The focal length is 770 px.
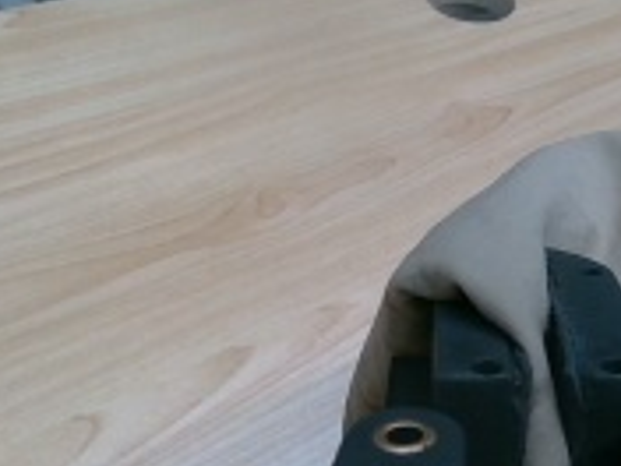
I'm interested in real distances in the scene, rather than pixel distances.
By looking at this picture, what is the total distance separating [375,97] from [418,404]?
0.938 ft

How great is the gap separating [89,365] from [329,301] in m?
0.08

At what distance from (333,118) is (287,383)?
138mm

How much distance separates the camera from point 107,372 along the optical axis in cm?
25.6

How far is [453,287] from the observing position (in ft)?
0.30

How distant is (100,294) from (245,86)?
5.05 inches

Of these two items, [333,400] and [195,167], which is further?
[195,167]

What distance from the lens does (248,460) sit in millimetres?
233

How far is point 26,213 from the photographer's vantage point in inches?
12.06

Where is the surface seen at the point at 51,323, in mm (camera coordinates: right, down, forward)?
(-84, 30, 271)

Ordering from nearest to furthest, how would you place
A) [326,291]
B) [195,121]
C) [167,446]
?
[167,446], [326,291], [195,121]

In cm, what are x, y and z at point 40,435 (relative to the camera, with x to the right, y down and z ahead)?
(-7.9, 6.1, 24.1)

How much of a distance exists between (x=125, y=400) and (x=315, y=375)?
59 millimetres

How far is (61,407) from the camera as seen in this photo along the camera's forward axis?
24.8 cm

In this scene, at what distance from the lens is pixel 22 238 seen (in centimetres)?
29.7

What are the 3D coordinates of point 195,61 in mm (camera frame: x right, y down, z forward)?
(-51, -79, 374)

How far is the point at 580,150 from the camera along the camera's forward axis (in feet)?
0.43

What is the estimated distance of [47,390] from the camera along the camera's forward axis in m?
0.25

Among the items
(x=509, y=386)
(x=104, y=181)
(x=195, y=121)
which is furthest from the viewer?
(x=195, y=121)

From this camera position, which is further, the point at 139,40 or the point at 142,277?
the point at 139,40

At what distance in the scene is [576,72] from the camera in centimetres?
37.3

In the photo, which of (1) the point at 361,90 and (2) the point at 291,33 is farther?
(2) the point at 291,33

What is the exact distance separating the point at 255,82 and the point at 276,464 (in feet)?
0.63
